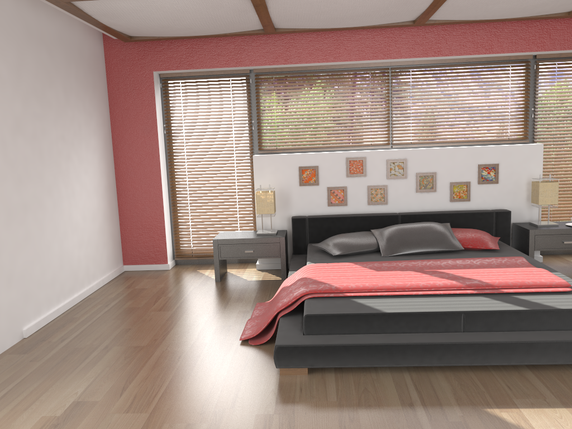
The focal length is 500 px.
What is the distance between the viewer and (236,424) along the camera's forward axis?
2.35 meters

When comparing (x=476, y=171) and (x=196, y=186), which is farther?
(x=196, y=186)

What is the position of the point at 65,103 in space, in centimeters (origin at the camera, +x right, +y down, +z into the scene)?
(-190, -96, 427)

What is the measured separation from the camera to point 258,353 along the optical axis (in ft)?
10.3

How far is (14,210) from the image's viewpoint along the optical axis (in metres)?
3.51

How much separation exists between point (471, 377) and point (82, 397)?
2.11 m

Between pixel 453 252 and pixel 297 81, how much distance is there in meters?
2.37

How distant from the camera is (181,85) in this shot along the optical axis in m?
5.30

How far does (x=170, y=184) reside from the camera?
17.9ft

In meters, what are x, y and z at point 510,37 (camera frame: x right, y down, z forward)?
(2.21, -1.74, 4.88)

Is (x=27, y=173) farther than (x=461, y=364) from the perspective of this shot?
Yes

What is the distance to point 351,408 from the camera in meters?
2.45

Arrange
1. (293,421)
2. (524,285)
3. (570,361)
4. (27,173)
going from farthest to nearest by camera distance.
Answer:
1. (27,173)
2. (524,285)
3. (570,361)
4. (293,421)

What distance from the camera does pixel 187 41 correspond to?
5.05 metres

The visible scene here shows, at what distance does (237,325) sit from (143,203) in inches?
89.0

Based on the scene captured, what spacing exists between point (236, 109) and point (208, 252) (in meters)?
1.60

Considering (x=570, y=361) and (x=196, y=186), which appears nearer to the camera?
(x=570, y=361)

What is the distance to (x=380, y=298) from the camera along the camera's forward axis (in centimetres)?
316

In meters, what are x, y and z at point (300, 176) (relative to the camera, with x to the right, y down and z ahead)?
(0.15, -0.39, 5.08)

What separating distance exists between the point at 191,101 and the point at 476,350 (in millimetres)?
3853

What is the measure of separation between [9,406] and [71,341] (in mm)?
873

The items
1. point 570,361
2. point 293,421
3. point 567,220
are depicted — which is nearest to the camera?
point 293,421

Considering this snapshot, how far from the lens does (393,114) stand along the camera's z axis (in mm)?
5278
